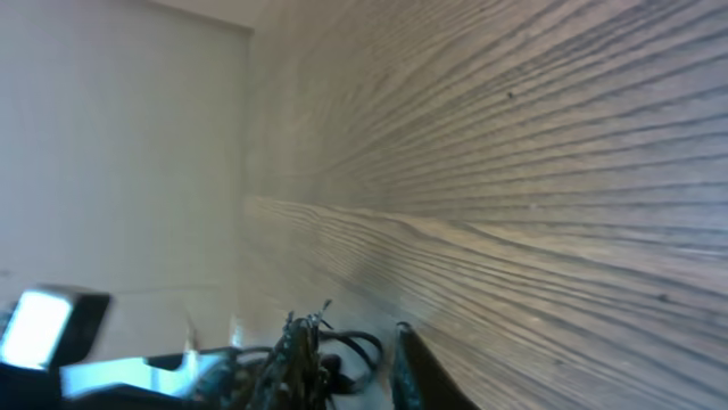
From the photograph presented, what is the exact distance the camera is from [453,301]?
0.774ft

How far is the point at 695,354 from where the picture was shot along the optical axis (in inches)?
5.02

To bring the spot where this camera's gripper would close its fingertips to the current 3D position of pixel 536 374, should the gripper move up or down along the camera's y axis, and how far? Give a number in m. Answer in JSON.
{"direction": "down", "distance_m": 0.050}

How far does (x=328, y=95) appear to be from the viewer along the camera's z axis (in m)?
0.428

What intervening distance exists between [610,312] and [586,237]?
32mm

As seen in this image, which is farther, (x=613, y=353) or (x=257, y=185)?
(x=257, y=185)

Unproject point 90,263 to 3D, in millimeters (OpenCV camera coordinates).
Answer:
(-567, 127, 768)

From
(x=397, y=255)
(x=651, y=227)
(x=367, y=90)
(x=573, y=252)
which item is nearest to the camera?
(x=651, y=227)

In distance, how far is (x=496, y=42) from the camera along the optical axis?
20.9cm

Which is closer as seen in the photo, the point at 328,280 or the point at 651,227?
the point at 651,227

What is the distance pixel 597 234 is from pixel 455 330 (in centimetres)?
11.0

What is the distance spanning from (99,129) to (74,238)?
23.4 cm

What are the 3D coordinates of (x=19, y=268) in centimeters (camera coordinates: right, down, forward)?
(-66.9, 12.8, 71.9)

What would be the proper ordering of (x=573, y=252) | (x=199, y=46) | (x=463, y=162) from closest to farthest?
(x=573, y=252)
(x=463, y=162)
(x=199, y=46)

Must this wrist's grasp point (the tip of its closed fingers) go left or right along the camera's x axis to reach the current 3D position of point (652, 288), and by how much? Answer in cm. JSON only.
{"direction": "right", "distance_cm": 11.1}

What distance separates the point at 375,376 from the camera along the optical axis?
12.55 inches

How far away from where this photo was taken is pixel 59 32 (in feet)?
2.454

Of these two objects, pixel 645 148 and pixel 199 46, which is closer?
pixel 645 148

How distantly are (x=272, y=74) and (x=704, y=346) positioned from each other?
67.7 centimetres

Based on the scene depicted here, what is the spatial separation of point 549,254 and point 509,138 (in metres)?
0.065

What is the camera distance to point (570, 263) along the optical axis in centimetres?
16.8

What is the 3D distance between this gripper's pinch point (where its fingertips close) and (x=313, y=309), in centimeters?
38.1

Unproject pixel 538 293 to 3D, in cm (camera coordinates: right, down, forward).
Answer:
(8.8, 4.5, 18.2)

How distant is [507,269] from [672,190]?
0.084 m

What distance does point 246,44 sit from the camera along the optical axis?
0.899 metres

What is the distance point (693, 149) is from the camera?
0.129m

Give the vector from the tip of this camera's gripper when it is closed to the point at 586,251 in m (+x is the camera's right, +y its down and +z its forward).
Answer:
(0.099, -0.014, 0.067)
